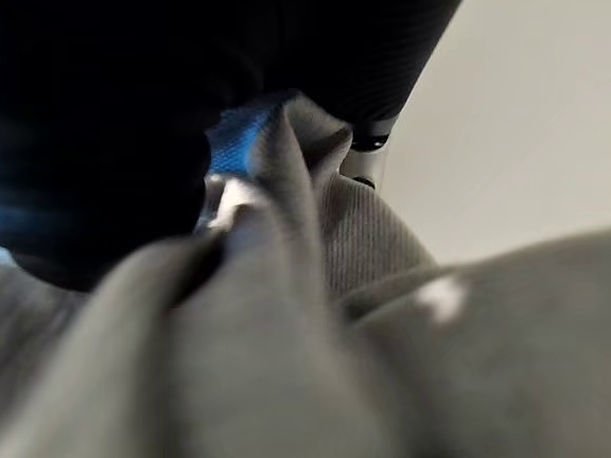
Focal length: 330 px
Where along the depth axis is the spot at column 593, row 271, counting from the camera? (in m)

The distance between the lens and the spot at column 593, row 271 is 0.078 m.

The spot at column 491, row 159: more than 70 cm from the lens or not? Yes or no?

no

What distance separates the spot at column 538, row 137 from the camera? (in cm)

In this image, the depth of the spot at column 538, row 137 is roughly 50.4 cm.

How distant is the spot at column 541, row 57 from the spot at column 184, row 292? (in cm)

The Euclidean distance from the spot at column 184, row 292 to the spot at column 541, row 57 measures 61.5 cm.

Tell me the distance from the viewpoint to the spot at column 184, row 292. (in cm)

From the viewpoint of this photo, the spot at column 184, row 292 is 6.3 cm away.

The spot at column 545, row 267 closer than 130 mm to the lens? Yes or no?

yes

